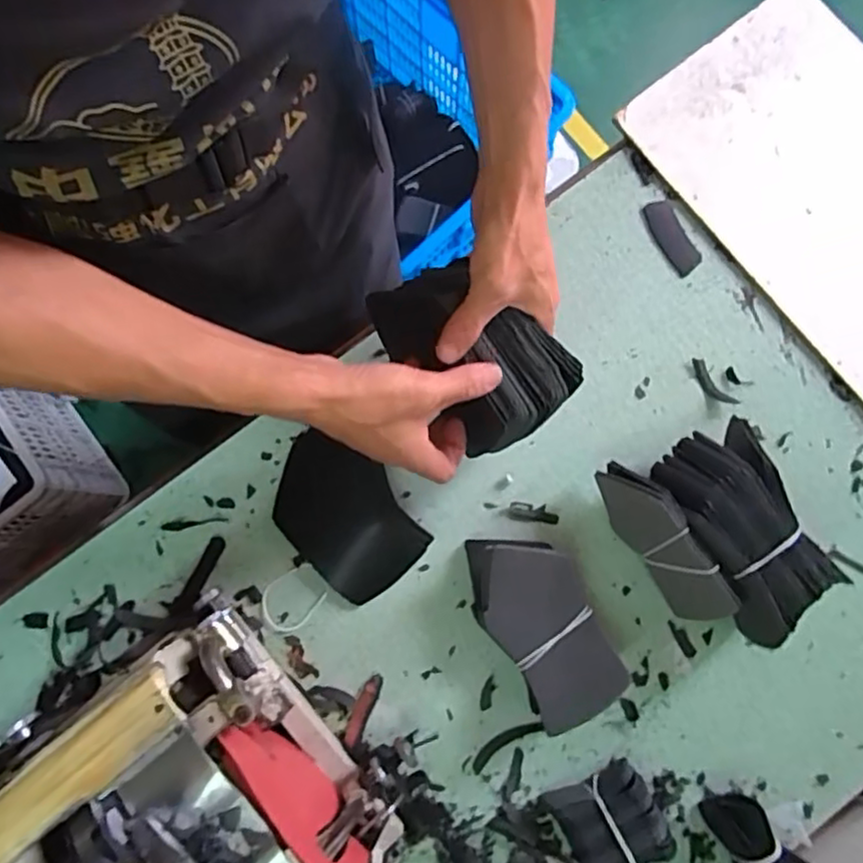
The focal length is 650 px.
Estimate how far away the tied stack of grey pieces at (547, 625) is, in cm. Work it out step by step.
Edges: (476, 540), (569, 730)
Real span ≈ 16.5 cm
Apparent span = √((569 − 476)² + (730 − 540)²) = 212 px
Depth = focal length × real span ÷ apparent span = 650 × 16.5 ÷ 212 = 50.6 cm
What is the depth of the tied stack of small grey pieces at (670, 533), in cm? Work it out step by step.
Edges: (608, 463), (721, 619)
Real span ≈ 15.0 cm
Apparent span = √((721 − 608)² + (619 − 463)²) = 193 px
Depth = focal length × real span ÷ apparent span = 650 × 15.0 ÷ 193 = 50.5 cm
